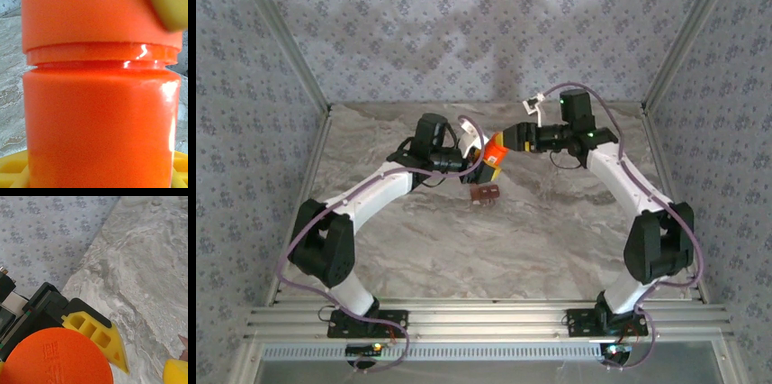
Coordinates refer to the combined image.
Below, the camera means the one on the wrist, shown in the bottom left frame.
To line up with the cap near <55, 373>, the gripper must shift left.
